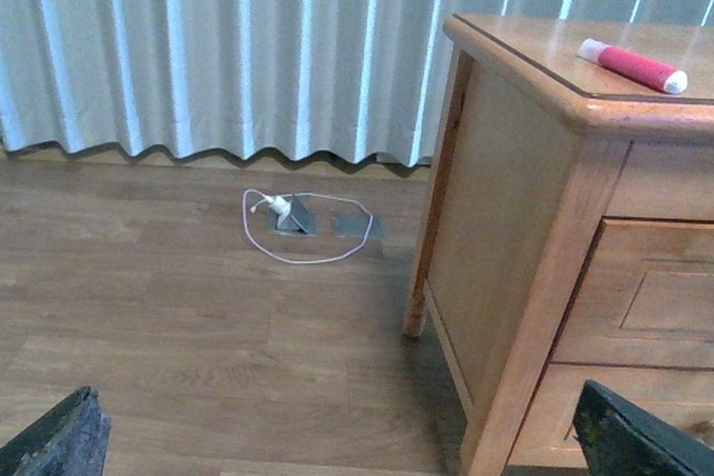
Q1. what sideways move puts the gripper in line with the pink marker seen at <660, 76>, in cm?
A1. right: 26.2 centimetres

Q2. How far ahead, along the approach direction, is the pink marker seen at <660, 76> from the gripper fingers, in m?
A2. 0.346 metres

